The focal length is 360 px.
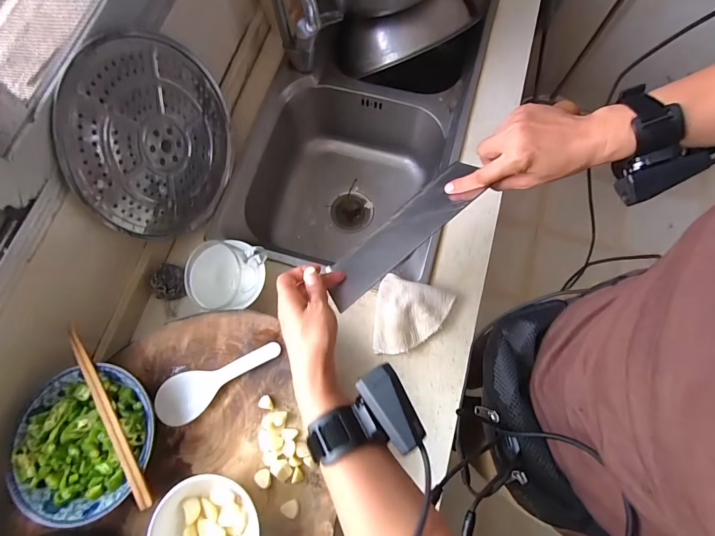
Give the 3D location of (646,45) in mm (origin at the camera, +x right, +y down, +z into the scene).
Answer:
(935, -720, 1163)

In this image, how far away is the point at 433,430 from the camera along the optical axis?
55.7 cm

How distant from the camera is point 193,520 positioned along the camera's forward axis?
422mm

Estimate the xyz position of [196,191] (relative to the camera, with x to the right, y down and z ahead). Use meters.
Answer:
(-0.271, -0.130, 0.608)

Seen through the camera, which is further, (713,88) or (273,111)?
(273,111)

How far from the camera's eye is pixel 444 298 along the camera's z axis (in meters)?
0.592

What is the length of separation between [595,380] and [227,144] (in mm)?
653

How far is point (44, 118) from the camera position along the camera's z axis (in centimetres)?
40.1

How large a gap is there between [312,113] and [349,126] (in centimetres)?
10.0

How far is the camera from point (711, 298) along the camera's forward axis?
20.8 cm

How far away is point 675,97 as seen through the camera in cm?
31.6

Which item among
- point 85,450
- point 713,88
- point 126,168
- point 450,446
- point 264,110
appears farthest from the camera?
point 264,110

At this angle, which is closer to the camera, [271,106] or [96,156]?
[96,156]

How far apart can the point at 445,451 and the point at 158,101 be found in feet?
2.197

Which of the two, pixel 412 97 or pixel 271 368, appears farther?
pixel 412 97

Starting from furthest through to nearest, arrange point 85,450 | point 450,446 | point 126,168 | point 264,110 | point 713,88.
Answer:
1. point 264,110
2. point 450,446
3. point 126,168
4. point 85,450
5. point 713,88

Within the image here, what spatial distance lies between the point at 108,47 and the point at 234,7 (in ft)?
1.137

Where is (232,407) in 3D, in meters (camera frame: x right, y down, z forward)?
(-0.166, 0.185, 0.480)

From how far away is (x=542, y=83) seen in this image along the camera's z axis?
1.381 meters

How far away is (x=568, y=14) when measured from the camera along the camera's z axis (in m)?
1.165

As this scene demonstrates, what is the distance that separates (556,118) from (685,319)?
21.5 cm

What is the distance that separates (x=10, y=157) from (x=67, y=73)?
0.381 feet

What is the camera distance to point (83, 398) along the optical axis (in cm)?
45.6
